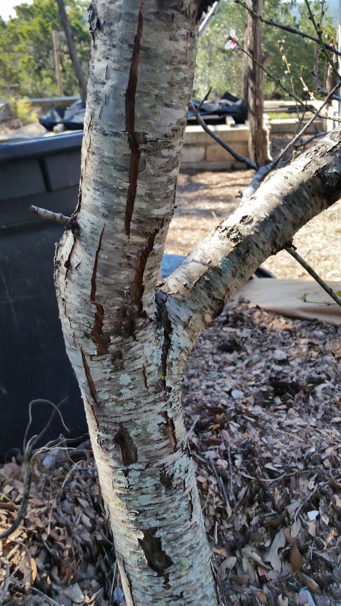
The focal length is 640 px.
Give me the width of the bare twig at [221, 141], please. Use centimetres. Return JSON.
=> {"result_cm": 0.6}
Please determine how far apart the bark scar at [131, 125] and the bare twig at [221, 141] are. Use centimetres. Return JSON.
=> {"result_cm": 16.4}
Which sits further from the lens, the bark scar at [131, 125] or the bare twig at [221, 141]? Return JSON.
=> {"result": "bare twig"}
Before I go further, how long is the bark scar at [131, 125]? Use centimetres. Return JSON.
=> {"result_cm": 26.5}
